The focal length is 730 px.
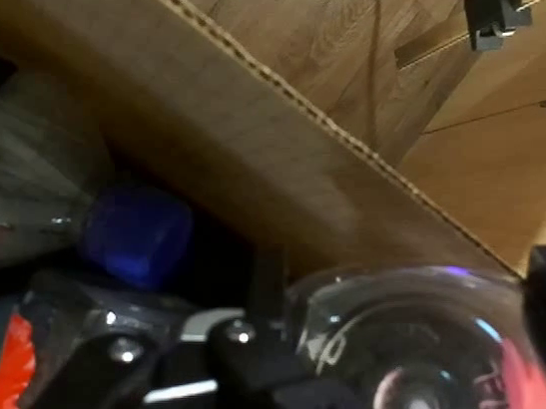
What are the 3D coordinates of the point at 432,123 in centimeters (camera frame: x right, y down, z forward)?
(30.7, -15.6, 140.8)

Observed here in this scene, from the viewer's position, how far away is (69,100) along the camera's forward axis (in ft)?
0.737

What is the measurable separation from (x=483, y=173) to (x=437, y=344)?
3.050 ft

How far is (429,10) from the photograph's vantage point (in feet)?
4.819

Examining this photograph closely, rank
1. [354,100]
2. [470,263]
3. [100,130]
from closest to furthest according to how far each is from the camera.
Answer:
[470,263] < [100,130] < [354,100]

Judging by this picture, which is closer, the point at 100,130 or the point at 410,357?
the point at 410,357

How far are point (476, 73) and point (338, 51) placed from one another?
0.264m

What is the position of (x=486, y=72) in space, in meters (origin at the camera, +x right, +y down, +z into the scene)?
(0.395, -0.244, 1.355)

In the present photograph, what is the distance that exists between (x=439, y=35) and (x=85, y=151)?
1.358ft

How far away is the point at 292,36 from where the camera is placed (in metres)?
1.373

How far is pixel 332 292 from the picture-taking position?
0.149m

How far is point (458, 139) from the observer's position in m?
1.211

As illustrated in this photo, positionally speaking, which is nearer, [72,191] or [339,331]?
[339,331]

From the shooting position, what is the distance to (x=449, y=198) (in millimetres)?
1070

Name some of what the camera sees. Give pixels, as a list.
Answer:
- clear bottle [418,369]

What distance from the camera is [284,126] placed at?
6.44 inches

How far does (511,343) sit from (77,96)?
14.9 cm

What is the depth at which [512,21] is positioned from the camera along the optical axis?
1.582ft
